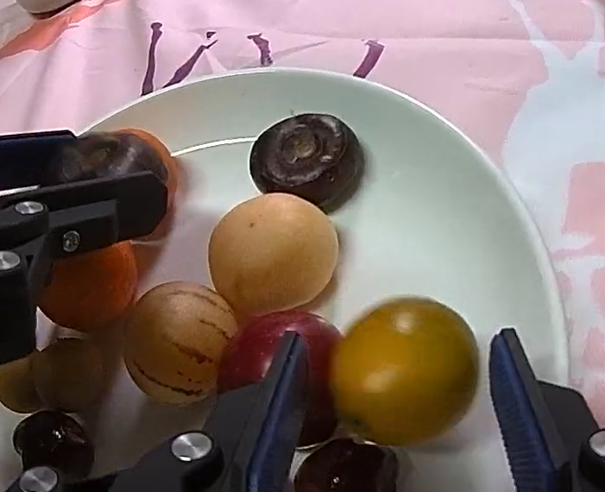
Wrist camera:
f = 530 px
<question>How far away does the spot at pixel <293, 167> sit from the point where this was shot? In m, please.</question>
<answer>0.201 m.</answer>
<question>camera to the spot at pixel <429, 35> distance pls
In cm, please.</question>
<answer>26.6 cm.</answer>
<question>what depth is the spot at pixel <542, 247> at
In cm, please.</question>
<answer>14.4 cm.</answer>
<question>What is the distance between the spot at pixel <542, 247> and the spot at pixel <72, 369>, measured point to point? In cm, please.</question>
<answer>16.5 cm.</answer>
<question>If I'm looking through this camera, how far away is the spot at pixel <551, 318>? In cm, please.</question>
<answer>13.3 cm.</answer>
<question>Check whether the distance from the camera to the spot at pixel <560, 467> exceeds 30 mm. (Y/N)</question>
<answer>Y.</answer>
